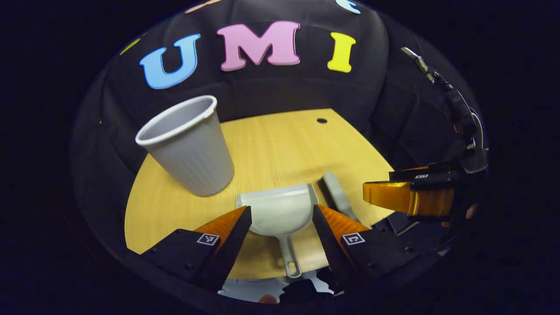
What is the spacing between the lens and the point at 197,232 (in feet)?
0.246

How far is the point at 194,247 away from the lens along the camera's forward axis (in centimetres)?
5.8

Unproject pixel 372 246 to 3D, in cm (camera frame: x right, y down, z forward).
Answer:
(5.9, 6.2, 5.7)

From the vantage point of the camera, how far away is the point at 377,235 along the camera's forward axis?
0.066 metres

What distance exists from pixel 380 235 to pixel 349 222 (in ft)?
0.115

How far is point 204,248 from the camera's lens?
2.35 inches

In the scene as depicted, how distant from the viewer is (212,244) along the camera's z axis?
66 mm

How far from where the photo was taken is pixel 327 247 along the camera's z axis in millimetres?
86

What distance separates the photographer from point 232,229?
97 mm

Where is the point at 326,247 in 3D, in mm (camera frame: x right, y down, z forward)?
(38, 81, 88)

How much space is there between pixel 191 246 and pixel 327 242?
100 millimetres

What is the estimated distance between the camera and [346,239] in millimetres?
70
